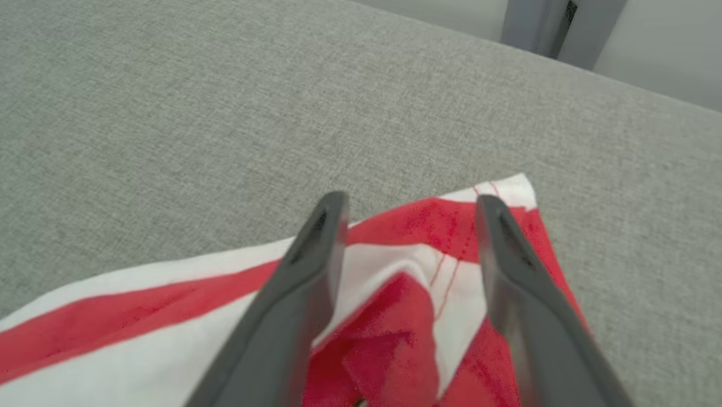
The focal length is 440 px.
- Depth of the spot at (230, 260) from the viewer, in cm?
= 13.9
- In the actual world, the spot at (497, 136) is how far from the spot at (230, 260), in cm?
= 10.4
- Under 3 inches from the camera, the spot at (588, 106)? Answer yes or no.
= no
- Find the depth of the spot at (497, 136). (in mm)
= 160
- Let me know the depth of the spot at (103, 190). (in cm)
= 16.0
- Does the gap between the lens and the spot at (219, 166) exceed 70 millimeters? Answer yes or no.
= yes
